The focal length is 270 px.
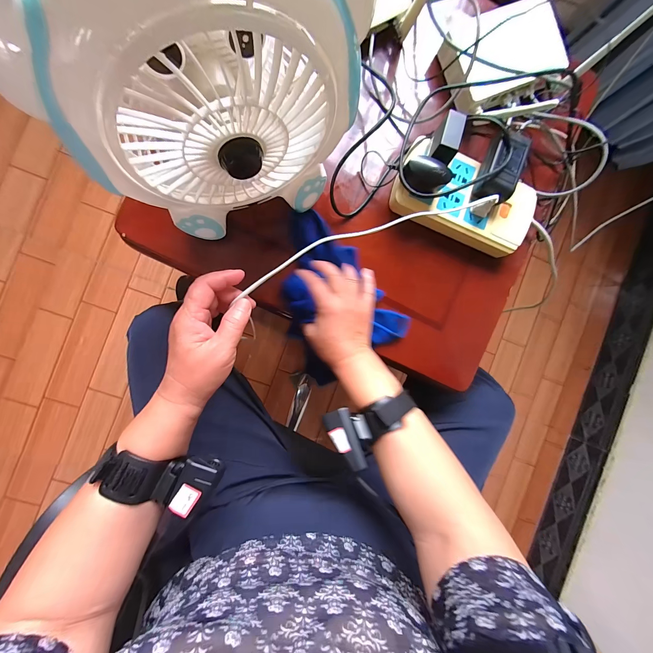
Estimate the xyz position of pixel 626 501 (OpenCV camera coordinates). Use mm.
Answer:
(939, 547, 860)

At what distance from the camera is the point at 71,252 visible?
2.658ft

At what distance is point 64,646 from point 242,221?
16.99 inches

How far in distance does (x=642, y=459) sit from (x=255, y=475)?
117.2 cm

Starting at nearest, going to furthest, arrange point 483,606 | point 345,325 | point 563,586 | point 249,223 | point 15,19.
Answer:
1. point 15,19
2. point 483,606
3. point 345,325
4. point 249,223
5. point 563,586

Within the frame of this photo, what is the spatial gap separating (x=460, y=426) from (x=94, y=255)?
1.086 metres

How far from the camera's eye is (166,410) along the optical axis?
24.0 cm

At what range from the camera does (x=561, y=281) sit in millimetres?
1046

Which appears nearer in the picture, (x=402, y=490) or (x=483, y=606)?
(x=483, y=606)

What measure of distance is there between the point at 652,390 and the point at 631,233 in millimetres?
579

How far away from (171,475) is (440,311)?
394 millimetres

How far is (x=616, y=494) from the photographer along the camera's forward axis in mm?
885

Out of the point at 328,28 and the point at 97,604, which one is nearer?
the point at 328,28

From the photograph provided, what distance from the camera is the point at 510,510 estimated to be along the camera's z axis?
3.371ft

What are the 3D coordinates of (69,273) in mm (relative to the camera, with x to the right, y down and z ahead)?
(-754, -156, 805)

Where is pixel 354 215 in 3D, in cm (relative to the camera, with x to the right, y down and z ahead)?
(4.2, -16.5, 40.6)

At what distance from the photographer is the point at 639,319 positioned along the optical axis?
0.978 meters

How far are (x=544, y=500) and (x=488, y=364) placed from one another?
1.841 ft

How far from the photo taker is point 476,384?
536 millimetres

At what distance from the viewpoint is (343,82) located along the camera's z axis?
229mm

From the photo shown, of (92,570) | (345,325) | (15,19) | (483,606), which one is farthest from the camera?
(345,325)

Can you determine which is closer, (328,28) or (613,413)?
(328,28)

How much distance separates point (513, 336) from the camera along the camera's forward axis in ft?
3.264
